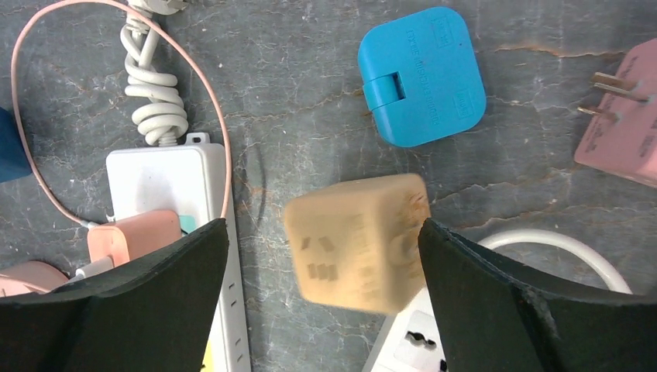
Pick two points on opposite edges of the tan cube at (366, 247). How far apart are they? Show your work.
Physical size ≈ 5.9 cm
Endpoints: (293, 258), (417, 241)
Size in pixels = √((417 - 293)² + (258 - 241)²) = 125 px
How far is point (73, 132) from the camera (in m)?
0.264
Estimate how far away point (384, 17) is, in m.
0.192
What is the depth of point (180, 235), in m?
0.213
